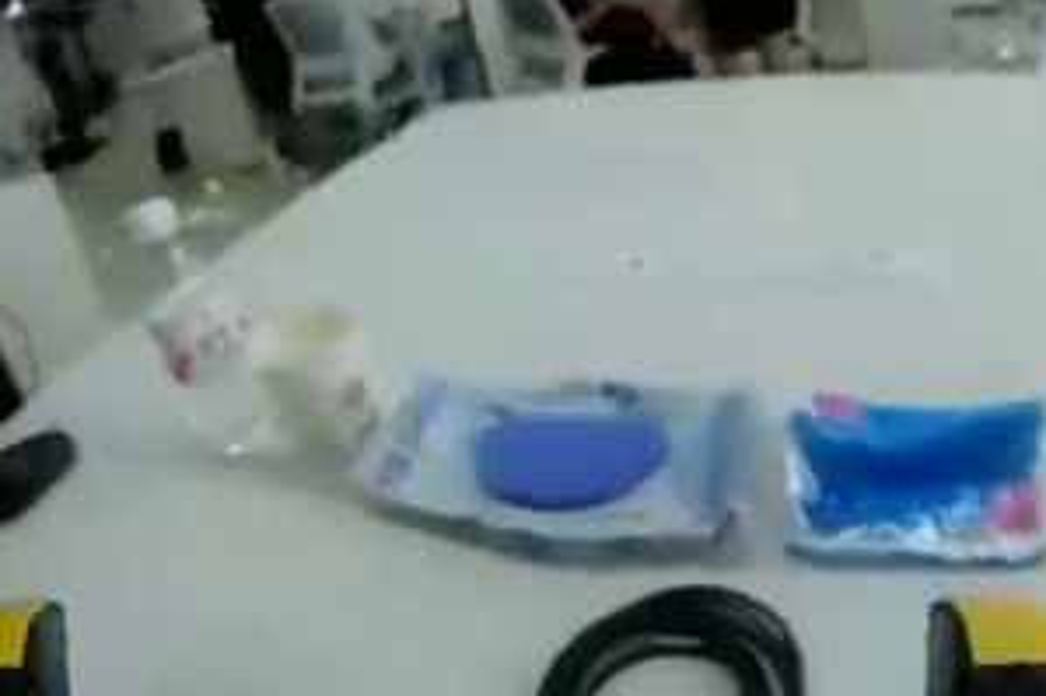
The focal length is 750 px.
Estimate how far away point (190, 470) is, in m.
0.470
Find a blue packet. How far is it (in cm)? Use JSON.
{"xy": [890, 480], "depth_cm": 30.2}
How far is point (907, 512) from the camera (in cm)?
29.0
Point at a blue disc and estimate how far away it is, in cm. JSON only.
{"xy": [557, 463], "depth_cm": 38.2}
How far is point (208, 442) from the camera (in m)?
0.496
